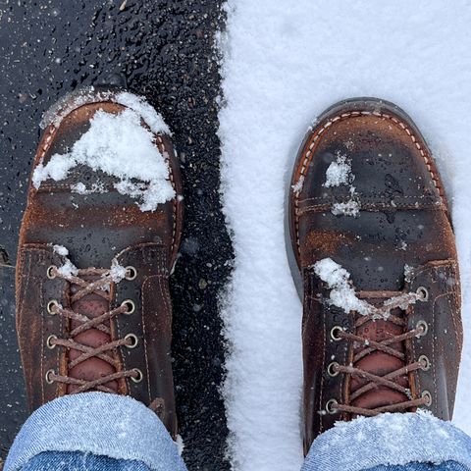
Query: What's the minimum gripper opening that fits around the brown leather boot at (372, 270)? In centimetres, please. No need to be exact. Digits only.
Result: 10
Query: Tell me how far into the scene the brown bootlace at (87, 325) sits, measured from the camera. In centimetres, please. No need to be exact. Digits only.
Result: 58
Query: How far does the brown leather boot at (372, 270) sit from the brown bootlace at (87, 325)? In centimetres, please. No need to be exact. Digits only.
Result: 19
